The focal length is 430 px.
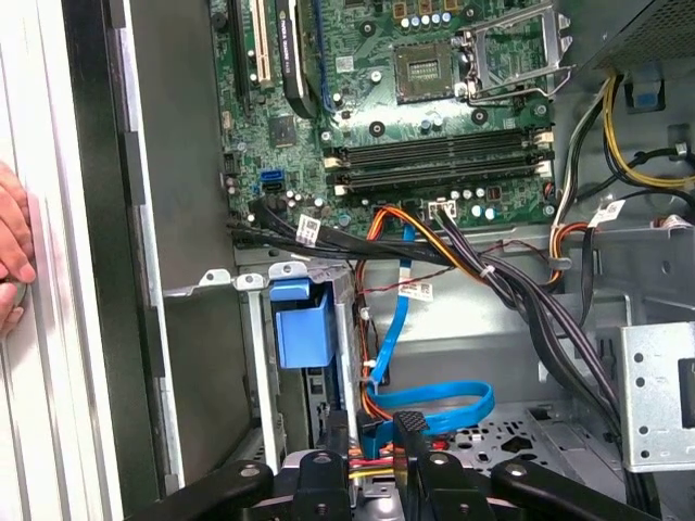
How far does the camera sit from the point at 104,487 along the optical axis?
385 millimetres

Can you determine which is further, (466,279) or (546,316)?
(466,279)

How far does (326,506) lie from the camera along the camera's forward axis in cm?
9.1

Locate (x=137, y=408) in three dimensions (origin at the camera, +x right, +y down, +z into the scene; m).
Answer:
(-0.090, 0.062, 0.186)

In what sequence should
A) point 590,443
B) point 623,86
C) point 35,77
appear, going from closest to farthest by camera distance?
point 590,443, point 623,86, point 35,77

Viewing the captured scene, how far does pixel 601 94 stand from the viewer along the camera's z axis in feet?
0.97

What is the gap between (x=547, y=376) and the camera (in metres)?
0.28

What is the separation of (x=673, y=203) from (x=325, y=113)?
26.6 cm

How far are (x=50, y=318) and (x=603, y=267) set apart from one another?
43.9 cm

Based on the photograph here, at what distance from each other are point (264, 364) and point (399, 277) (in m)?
0.13

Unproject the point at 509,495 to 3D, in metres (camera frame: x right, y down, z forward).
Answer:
(0.041, 0.057, 0.106)

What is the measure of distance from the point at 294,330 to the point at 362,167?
0.547 ft

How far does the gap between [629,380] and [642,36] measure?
19.0 cm

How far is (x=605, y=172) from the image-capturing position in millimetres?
315

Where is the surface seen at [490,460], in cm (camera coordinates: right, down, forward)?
(9.4, 12.6, 27.5)

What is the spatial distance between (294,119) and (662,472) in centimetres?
31.2

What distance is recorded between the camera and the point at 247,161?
33.5 centimetres

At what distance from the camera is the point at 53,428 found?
15.30 inches

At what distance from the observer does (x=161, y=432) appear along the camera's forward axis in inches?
7.49

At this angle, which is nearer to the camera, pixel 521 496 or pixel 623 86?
pixel 521 496

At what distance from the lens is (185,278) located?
0.25 m

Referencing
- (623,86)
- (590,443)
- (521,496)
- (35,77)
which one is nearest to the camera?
(521,496)

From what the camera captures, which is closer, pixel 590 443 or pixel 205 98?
pixel 590 443
